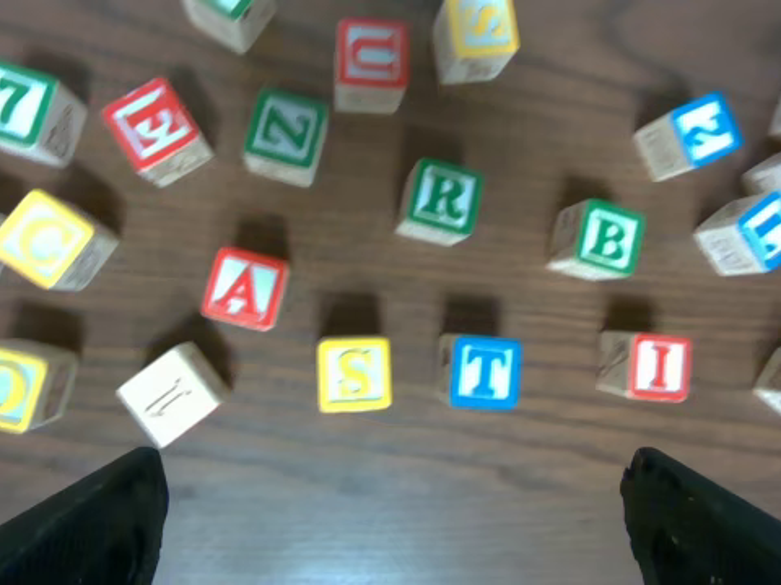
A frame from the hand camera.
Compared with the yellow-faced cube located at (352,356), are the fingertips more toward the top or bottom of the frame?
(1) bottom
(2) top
(1)
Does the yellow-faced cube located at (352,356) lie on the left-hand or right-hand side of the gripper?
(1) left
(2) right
(1)
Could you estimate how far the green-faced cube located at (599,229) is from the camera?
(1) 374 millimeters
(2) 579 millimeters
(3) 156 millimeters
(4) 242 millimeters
(4)
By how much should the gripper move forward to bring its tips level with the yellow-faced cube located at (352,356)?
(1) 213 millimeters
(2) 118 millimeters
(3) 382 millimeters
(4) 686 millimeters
(2)
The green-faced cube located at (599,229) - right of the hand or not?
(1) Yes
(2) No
(1)
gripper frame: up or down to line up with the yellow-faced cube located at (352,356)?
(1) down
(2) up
(1)
